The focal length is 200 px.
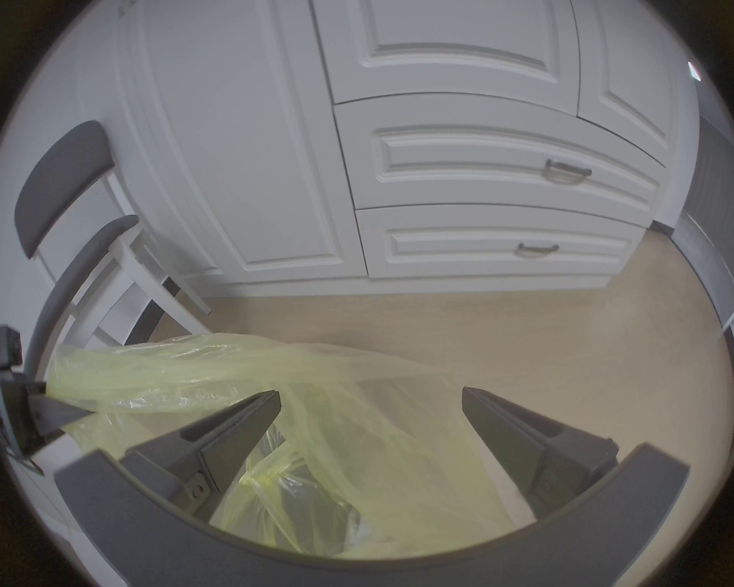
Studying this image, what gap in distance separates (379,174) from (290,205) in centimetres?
18.3

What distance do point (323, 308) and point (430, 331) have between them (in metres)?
0.296

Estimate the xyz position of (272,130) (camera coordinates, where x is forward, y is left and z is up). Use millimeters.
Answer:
(245, 153, 265)

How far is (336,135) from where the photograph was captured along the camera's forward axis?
0.253 meters

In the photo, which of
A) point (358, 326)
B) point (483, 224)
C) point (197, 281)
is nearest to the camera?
point (483, 224)

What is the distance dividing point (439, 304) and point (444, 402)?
0.815 feet

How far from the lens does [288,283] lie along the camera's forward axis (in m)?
0.554

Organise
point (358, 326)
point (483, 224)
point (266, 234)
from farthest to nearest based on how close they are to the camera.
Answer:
1. point (358, 326)
2. point (266, 234)
3. point (483, 224)

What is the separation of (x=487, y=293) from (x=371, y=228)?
36.6 centimetres

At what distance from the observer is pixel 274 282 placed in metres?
0.558

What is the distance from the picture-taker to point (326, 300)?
1.889 feet

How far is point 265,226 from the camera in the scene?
0.398 meters

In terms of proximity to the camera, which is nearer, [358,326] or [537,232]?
[537,232]

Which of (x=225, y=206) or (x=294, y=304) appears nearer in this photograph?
(x=225, y=206)

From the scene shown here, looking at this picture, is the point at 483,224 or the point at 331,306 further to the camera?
the point at 331,306

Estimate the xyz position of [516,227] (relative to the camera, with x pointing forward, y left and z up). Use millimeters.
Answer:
(326, -300, 133)

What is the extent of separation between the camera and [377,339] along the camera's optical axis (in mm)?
467

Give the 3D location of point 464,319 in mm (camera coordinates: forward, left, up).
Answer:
(461, -244, -64)

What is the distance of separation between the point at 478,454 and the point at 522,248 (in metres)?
0.423

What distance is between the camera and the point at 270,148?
270 millimetres

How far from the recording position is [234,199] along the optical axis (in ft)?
1.137

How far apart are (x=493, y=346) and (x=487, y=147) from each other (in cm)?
39.9

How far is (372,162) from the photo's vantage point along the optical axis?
0.282 metres
